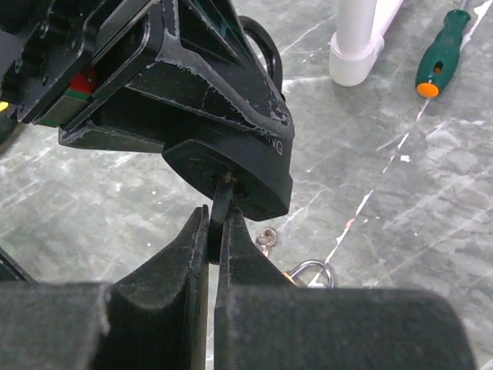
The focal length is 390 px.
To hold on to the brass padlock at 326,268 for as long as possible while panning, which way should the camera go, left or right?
Right.
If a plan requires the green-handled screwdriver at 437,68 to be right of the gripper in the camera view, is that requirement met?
Yes.
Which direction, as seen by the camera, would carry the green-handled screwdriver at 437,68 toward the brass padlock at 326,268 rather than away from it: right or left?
Left.
